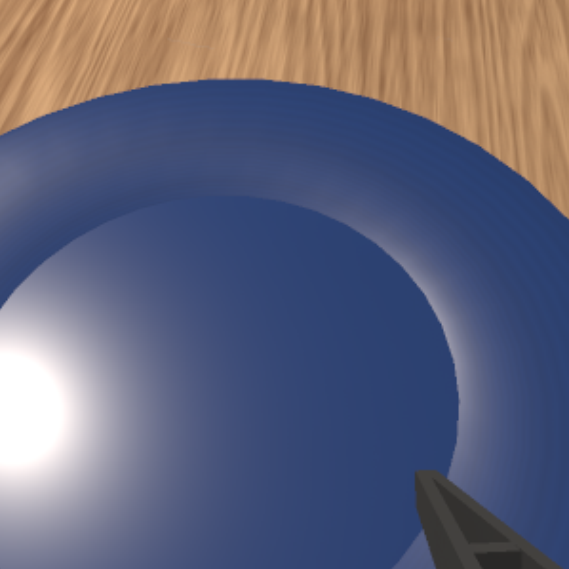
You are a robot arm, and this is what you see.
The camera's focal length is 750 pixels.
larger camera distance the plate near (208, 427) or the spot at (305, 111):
The spot at (305, 111)
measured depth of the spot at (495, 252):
0.244 meters
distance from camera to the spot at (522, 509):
0.196 meters
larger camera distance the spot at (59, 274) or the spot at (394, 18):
The spot at (394, 18)
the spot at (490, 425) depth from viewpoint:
0.213 meters
